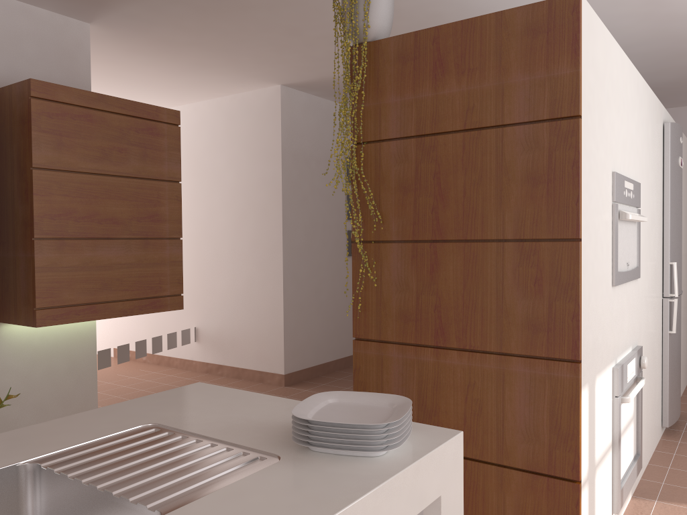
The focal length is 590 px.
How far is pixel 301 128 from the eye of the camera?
5.12 meters

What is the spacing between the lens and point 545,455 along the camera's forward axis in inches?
79.6

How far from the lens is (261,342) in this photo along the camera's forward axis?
5091mm

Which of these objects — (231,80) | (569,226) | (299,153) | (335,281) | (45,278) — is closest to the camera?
(569,226)

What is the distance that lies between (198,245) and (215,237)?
0.23 meters

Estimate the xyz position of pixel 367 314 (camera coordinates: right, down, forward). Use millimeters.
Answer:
(97, 233, 2419)

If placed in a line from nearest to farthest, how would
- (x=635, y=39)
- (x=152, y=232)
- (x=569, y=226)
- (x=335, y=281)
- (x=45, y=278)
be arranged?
(x=569, y=226)
(x=45, y=278)
(x=152, y=232)
(x=635, y=39)
(x=335, y=281)

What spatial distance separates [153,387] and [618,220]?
3922 mm

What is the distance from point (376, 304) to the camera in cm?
239

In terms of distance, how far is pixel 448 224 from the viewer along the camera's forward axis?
2.20 metres

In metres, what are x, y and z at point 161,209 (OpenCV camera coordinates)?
(-1.06, -0.28, 3.48)

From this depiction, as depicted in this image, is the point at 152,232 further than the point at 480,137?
Yes

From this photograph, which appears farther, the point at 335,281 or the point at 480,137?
the point at 335,281

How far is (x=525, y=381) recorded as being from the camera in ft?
6.73

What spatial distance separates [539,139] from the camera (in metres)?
2.01

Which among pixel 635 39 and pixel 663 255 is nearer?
pixel 663 255

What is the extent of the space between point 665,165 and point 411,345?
2.25 metres

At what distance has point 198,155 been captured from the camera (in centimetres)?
547

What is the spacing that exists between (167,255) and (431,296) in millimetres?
1873

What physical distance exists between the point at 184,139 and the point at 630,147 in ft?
13.3

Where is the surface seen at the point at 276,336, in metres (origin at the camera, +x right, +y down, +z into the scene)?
(-0.56, 0.67, 4.99)

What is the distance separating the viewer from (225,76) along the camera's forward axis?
4.64m

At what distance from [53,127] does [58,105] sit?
0.38 feet
